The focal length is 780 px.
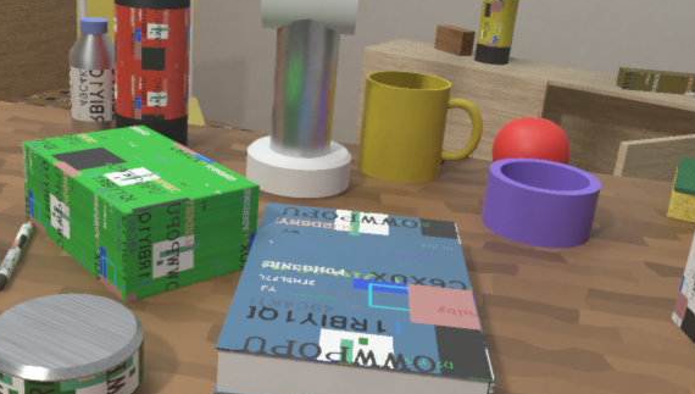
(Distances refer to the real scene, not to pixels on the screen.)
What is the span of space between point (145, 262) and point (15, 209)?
0.193m

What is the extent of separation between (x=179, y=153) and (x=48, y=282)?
14.5cm

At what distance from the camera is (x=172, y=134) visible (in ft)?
2.605

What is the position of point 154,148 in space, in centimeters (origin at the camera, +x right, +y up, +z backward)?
(-15.4, 3.9, -61.5)

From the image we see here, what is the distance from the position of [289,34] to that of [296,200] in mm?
150

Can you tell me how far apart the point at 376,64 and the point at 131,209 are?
1.382m

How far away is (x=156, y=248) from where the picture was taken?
51.5cm

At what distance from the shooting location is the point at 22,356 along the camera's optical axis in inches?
15.14

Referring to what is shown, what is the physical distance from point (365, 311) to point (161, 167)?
20.0 cm

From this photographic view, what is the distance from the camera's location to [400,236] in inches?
23.18

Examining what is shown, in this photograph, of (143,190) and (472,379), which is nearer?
(472,379)

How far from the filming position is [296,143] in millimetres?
718

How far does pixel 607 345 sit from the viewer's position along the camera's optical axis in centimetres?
52.9

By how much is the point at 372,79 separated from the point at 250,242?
30.4 cm

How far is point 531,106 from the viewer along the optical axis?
1.673m

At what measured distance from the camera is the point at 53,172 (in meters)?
0.565

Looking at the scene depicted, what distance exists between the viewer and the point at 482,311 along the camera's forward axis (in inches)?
21.86

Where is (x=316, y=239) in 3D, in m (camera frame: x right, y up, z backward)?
(-0.023, -0.031, -0.567)

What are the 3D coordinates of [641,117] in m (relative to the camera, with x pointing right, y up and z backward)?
(0.642, 0.174, -1.767)
